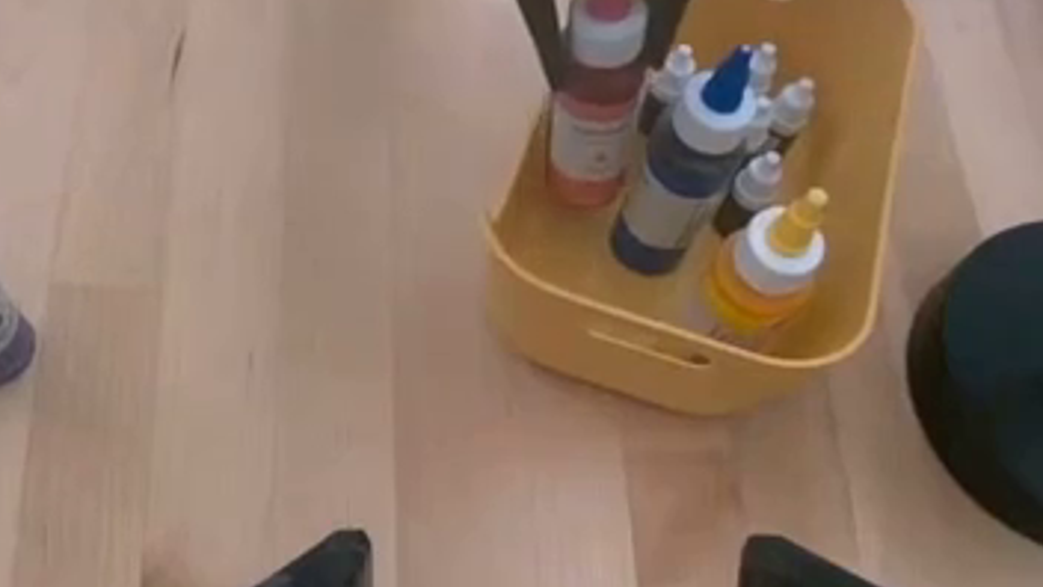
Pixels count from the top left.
Is the 2 cm finger gap wide enough to fit the blue-capped bottle at (x=694, y=152)? (yes/no)
Answer:
No
What horizontal direction, left or right, takes the yellow tray at (x=588, y=315) to the yellow-topped bottle at (x=760, y=277) in this picture?
Answer:
Right
Identify the direction, left or right, in which the blue-capped bottle at (x=694, y=152) must move to be horizontally centred in the picture.
Answer:
Left
The blue-capped bottle at (x=694, y=152) is the goal: which vertical direction on screen gets the yellow tray at (x=588, y=315) there?
Answer:
Up
To get to the yellow-topped bottle at (x=760, y=277), does the blue-capped bottle at (x=694, y=152) need to travel up or down in the frame?
Answer:
Down
